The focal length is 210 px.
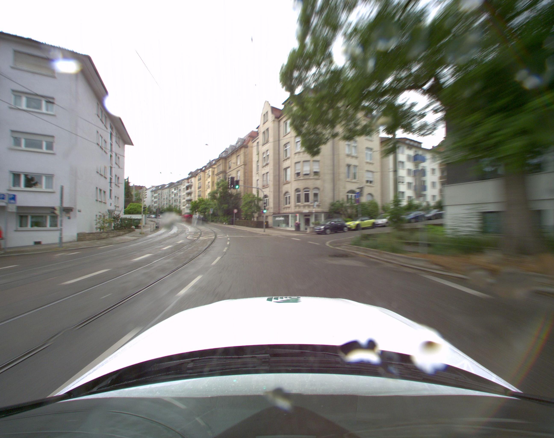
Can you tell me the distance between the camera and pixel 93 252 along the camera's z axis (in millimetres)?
11438

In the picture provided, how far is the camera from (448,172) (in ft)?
43.6

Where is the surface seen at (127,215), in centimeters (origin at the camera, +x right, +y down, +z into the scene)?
(-2337, -33, 3162)

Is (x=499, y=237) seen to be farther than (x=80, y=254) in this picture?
No

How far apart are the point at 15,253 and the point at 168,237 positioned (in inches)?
358

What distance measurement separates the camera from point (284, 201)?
3233 centimetres

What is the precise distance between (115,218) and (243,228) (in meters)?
16.3

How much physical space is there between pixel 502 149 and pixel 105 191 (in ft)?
102

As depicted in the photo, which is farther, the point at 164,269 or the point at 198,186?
the point at 198,186

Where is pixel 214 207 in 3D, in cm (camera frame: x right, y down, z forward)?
(-1662, -247, 5200)

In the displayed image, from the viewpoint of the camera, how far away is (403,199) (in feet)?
126

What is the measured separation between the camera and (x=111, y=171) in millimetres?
25922

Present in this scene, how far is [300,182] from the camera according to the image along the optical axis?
2842 cm

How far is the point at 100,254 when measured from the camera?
10.7 metres

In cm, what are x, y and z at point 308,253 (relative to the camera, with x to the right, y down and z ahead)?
(128, 162, 953)

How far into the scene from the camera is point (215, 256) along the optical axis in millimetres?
9072

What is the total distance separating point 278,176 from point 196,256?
25763 mm

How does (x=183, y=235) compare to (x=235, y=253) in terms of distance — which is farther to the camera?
(x=183, y=235)

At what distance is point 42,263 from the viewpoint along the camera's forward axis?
874 centimetres

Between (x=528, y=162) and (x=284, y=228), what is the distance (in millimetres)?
25251

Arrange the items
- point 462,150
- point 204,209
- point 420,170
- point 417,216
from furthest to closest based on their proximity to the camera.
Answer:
1. point 204,209
2. point 417,216
3. point 420,170
4. point 462,150

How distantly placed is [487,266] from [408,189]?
127 ft

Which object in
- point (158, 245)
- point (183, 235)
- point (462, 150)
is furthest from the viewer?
point (183, 235)
